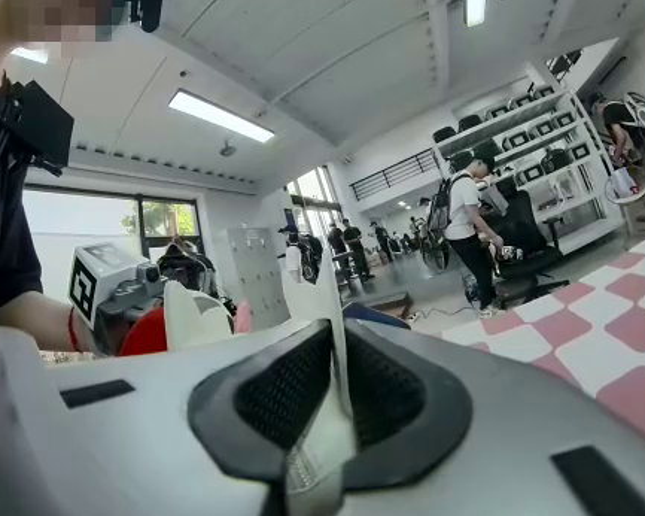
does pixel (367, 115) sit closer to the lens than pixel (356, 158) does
yes
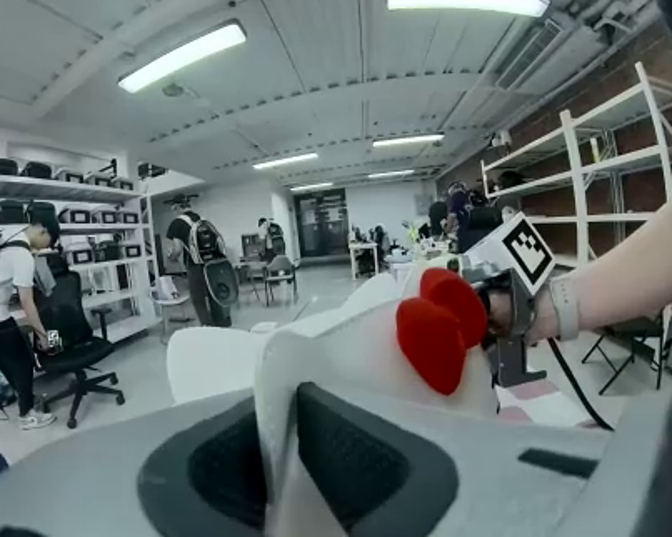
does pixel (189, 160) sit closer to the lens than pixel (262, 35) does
no
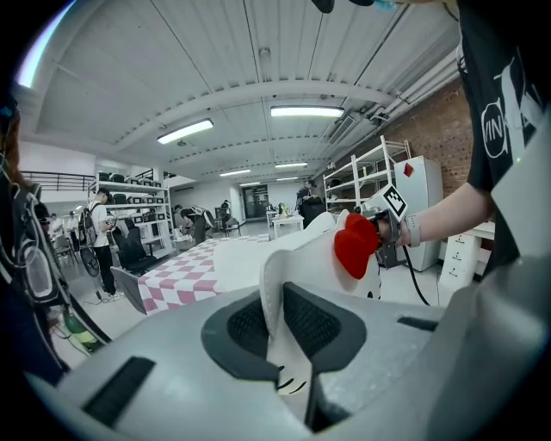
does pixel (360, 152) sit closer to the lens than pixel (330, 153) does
yes
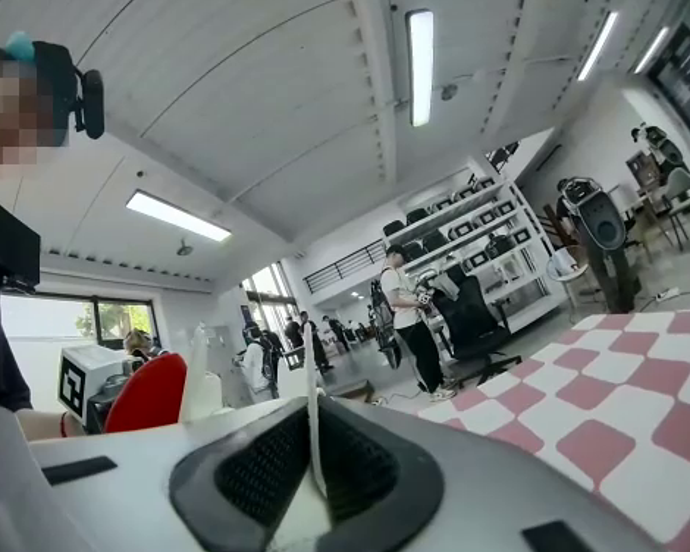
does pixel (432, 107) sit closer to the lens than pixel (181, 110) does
no
